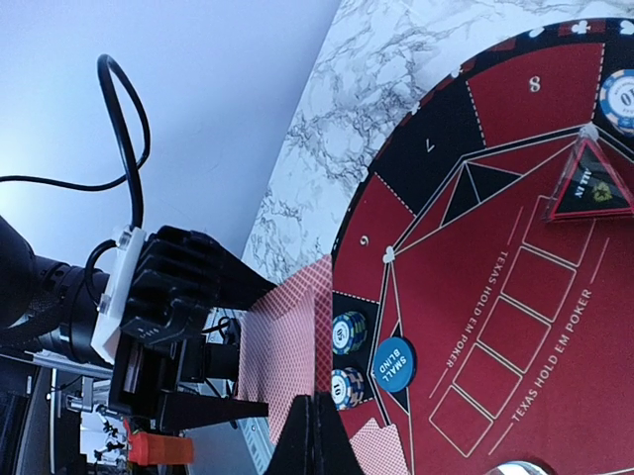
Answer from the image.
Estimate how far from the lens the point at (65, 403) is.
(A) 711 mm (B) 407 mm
A

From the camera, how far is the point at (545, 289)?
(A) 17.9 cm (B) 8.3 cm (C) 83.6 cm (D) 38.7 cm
A

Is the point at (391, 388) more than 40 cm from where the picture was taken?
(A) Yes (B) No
B

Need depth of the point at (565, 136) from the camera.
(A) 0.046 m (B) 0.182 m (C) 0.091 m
B

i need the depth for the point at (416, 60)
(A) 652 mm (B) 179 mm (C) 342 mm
C

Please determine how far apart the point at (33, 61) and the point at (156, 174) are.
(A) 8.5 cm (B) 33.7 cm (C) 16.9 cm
B

